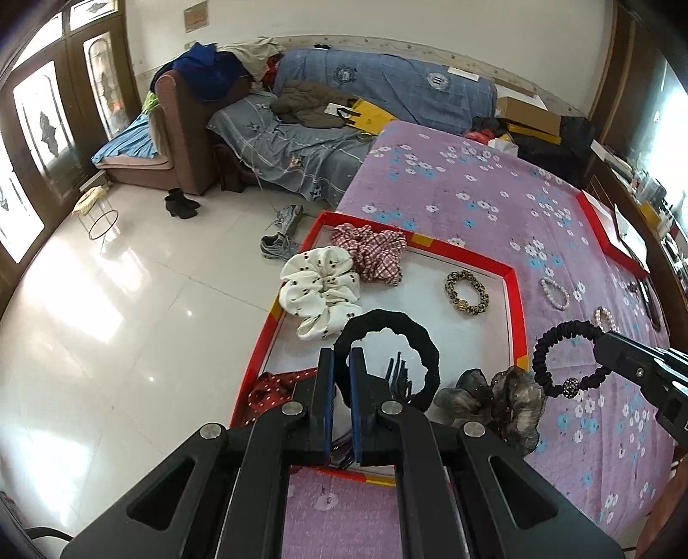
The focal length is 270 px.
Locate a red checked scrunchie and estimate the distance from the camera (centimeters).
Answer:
(374, 253), 26.9 centimeters

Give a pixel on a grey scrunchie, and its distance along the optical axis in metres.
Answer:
[499,400], 0.182 metres

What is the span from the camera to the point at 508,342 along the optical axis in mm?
263

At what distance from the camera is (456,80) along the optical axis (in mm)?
1097

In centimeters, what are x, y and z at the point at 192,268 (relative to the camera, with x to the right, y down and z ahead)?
(-80.8, -10.4, 126.6)

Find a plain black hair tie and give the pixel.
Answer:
[425,348]

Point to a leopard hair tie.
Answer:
[466,292]

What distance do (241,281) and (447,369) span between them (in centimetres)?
116.1

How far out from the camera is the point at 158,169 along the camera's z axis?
1390mm

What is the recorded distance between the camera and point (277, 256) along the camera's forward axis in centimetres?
128.3

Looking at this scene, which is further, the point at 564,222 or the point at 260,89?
the point at 260,89

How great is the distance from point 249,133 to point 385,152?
113.9 cm

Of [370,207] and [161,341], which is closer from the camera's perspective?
[370,207]

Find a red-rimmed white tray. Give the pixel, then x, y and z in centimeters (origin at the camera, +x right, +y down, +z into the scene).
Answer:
[514, 296], at (21.6, 1.2, 28.3)

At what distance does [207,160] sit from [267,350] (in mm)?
1691

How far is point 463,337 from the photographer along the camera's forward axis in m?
0.26

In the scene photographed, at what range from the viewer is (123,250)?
1.33 m

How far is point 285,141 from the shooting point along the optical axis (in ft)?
3.99

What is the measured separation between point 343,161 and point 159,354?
1.27 meters

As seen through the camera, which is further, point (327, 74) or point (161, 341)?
point (327, 74)

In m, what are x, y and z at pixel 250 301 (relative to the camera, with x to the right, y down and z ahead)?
(-0.427, 0.066, 1.171)

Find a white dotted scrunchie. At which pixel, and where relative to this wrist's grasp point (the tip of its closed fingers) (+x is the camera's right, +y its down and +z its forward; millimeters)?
[320,288], offset (-20, -34, 109)

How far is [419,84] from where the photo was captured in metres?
1.19
